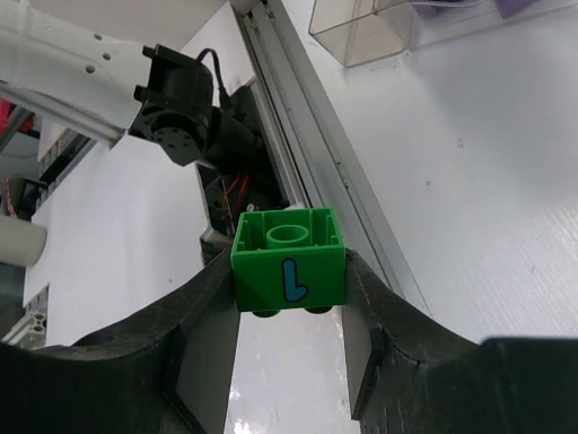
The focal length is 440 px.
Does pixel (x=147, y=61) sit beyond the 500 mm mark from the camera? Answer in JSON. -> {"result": false}
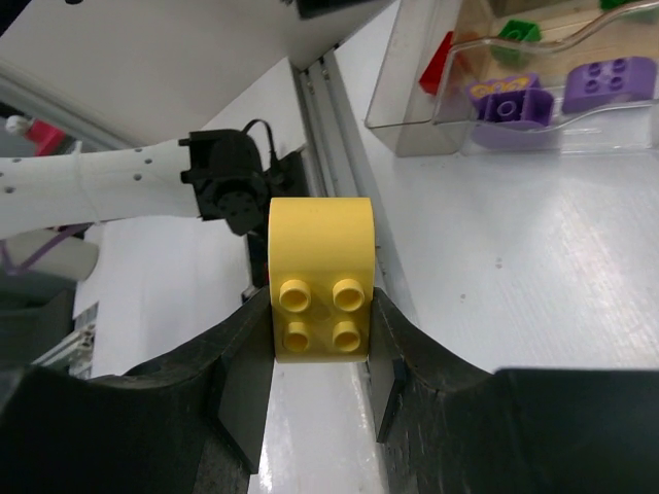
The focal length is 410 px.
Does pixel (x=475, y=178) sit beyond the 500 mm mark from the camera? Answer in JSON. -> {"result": false}
